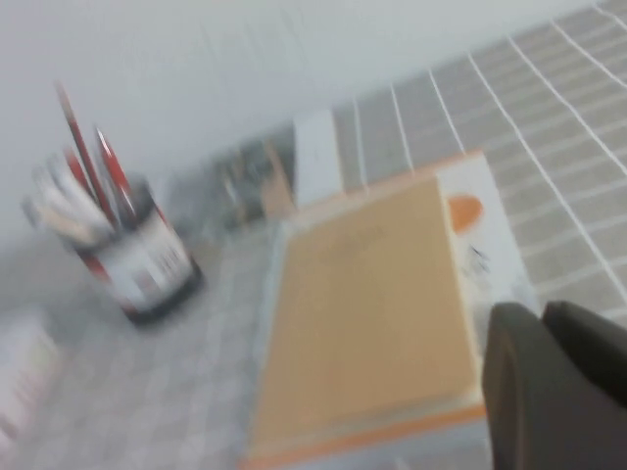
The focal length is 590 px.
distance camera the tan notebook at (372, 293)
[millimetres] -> Its depth is about 387 mm.
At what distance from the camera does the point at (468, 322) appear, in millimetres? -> Approximately 335 mm.
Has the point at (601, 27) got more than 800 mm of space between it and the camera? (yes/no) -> no
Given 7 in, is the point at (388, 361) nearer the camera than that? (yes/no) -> no
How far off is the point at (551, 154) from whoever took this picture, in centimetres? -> About 47.5 cm from the camera.
